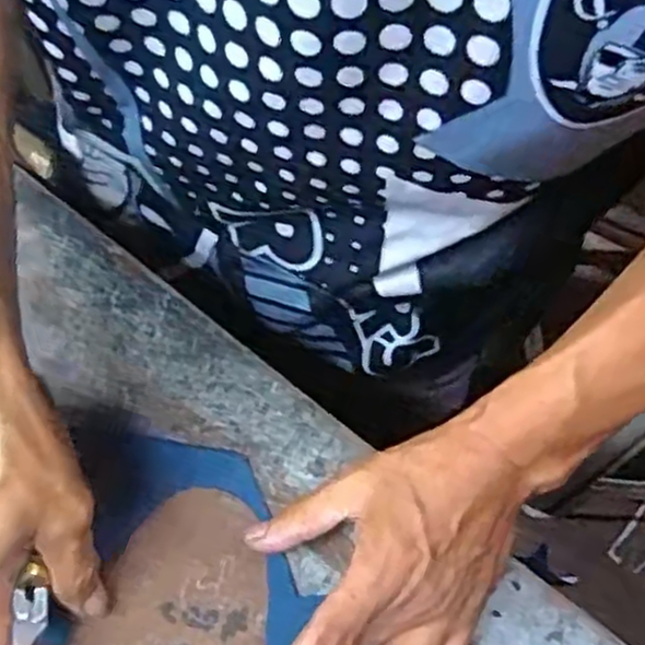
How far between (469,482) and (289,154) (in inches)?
6.40

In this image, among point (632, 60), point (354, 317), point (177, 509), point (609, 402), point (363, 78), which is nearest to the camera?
point (632, 60)

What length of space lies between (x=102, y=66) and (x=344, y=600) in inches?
9.64

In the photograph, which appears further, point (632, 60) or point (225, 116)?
point (225, 116)

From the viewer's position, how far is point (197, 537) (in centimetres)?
38.3

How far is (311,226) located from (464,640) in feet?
0.691

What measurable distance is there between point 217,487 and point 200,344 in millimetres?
80

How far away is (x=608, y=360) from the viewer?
0.351 metres

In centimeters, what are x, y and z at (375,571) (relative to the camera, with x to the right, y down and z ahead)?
(2.3, 10.7, 33.1)

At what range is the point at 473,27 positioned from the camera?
0.849 feet

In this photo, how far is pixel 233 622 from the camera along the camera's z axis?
365mm

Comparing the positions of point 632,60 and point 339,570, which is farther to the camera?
point 339,570

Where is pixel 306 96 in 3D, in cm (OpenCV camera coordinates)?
(-0.6, -8.1, 29.9)

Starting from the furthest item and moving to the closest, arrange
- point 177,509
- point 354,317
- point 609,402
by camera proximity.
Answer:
1. point 354,317
2. point 177,509
3. point 609,402

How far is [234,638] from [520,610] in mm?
140

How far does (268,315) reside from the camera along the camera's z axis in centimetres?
51.2

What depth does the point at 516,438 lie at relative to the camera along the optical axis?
0.355 metres

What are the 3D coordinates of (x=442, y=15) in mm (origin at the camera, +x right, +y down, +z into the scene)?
(37, -94, 260)

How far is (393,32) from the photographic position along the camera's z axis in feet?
0.883

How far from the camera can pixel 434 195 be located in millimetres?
332

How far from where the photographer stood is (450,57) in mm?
271

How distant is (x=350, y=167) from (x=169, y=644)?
0.760 feet

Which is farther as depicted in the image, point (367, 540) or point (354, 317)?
point (354, 317)
